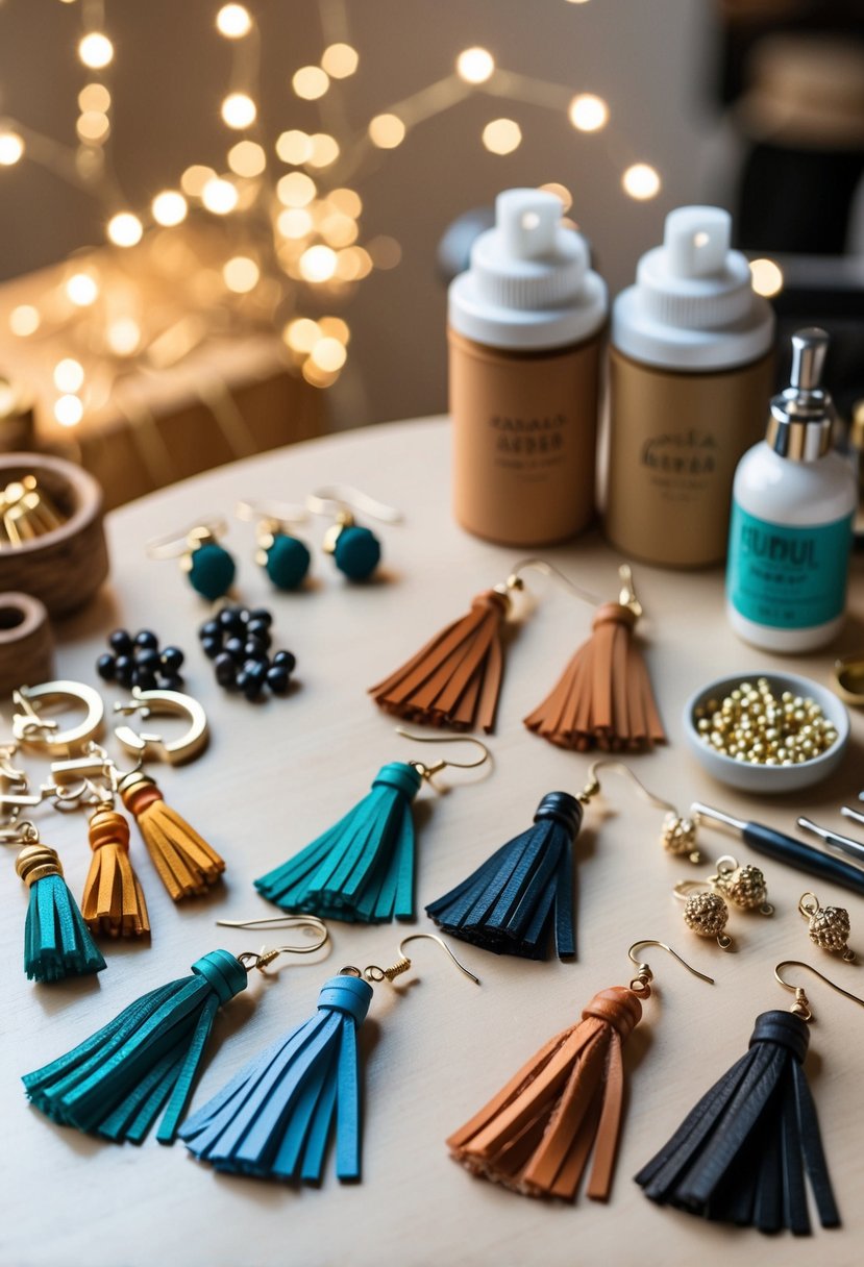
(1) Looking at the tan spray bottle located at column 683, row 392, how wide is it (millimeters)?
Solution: 45
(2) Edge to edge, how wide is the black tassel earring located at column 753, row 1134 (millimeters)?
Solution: 32
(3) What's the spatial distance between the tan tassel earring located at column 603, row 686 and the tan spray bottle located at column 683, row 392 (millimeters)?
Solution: 91
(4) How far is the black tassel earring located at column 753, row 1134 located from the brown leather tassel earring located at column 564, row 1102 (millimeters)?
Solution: 43
